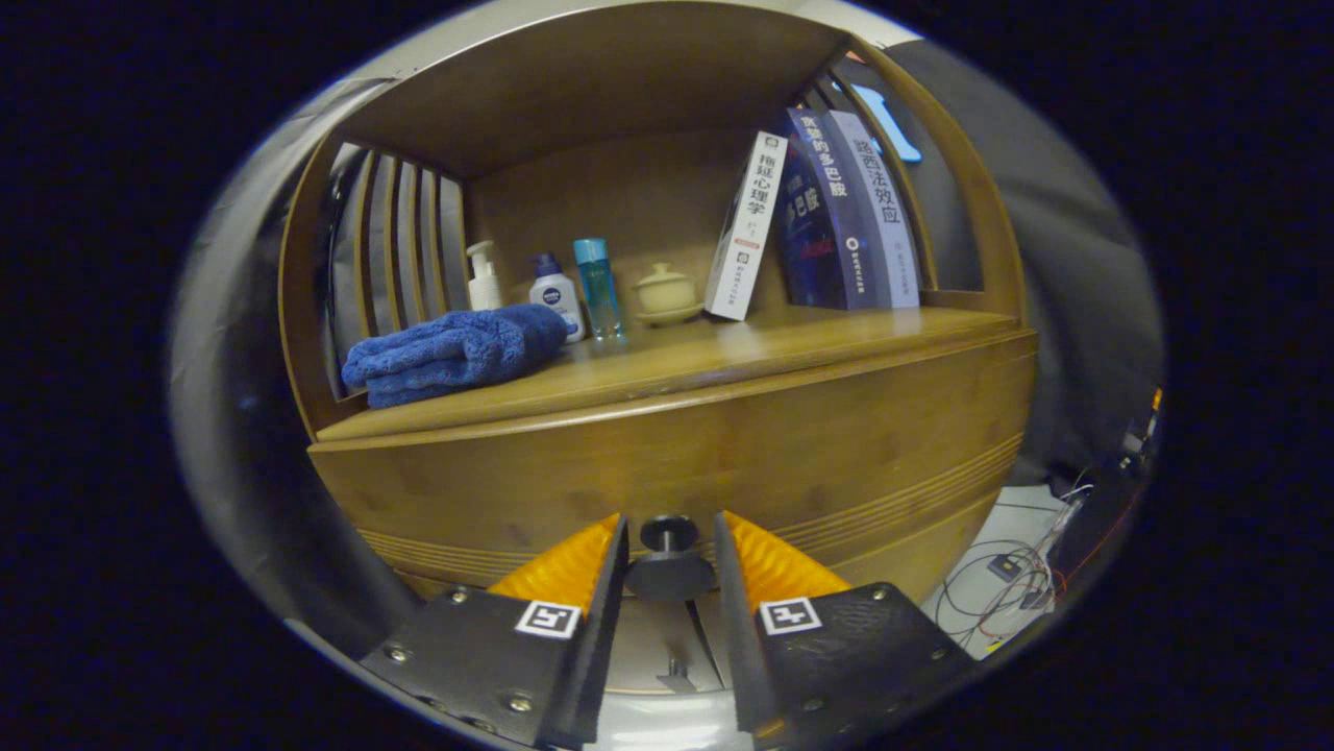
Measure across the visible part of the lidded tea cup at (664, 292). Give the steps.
Actual size ≈ 6.6 cm
Edges: (637, 297), (694, 288)
Size in the image = √((694 - 637)² + (297 - 288)²) = 58 px
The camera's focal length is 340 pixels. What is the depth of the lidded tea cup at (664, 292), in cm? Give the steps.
Distance from the camera = focal length × actual size / size in the image = 340 × 6.6 / 58 = 38.7 cm
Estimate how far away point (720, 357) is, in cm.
16.6
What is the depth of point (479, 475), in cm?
13.9
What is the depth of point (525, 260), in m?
0.45
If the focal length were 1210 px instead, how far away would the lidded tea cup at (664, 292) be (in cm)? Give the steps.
Distance from the camera = focal length × actual size / size in the image = 1210 × 6.6 / 58 = 137.7 cm
